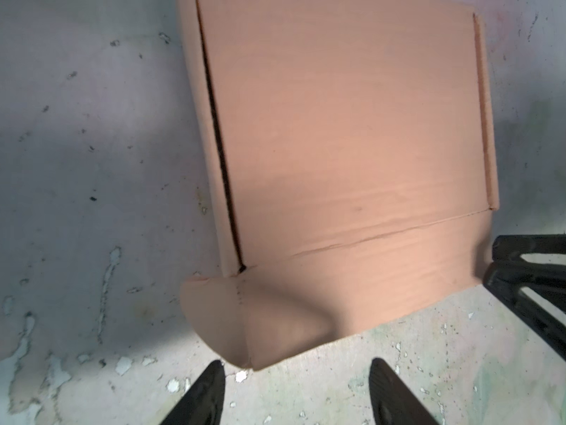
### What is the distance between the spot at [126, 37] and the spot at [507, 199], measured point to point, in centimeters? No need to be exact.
29

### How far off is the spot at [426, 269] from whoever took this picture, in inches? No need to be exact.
5

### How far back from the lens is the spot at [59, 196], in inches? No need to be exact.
4

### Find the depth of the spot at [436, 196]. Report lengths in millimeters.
118

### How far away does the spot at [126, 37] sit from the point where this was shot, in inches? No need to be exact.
5

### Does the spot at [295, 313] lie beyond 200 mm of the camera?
No

